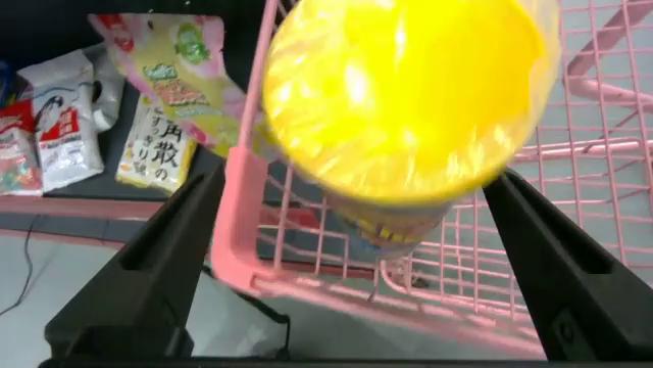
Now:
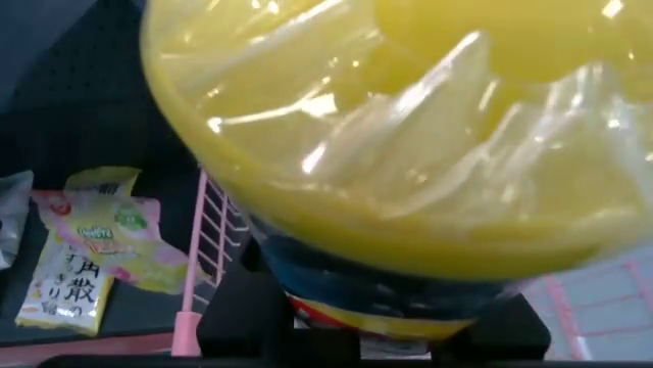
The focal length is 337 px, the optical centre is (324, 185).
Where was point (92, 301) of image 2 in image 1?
[175, 165]
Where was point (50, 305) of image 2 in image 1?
[140, 165]
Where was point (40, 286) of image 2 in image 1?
[132, 147]
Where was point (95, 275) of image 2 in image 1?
[178, 139]
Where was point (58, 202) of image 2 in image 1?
[121, 33]
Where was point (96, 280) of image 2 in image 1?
[178, 144]
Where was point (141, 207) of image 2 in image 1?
[201, 29]
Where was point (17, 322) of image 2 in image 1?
[117, 179]
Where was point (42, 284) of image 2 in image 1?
[133, 145]
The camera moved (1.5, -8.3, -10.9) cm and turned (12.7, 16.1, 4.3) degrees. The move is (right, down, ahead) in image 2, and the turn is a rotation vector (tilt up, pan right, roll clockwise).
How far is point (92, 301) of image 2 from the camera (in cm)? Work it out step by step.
Same point in image 1: (175, 165)
Lens distortion: small
Without the rotation = (175, 165) rotated by (-12.7, -16.1, -4.3) degrees = (39, 262)
Disparity in x = 39 - 92 = -53 px
Pixels from centre = 39 - 324 = -285 px
Depth = (focal length · move right - pixels from centre · move ahead) / disparity = (337 · 1.5 - (-285) · (-10.9)) / (-53) = (505.5 - 3106.5) / (-53) = -2601 / (-53) = 49.1 cm
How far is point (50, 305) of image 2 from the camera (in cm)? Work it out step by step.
Same point in image 1: (140, 165)
Lens distortion: small
Without the rotation = (140, 165) rotated by (-12.7, -16.1, -4.3) degrees = (-14, 267)
Disparity in x = -14 - 50 = -64 px
Pixels from centre = -14 - 324 = -338 px
Depth = (focal length · move right - pixels from centre · move ahead) / disparity = (337 · 1.5 - (-338) · (-10.9)) / (-64) = (505.5 - 3684.2) / (-64) = -3178.7 / (-64) = 49.7 cm
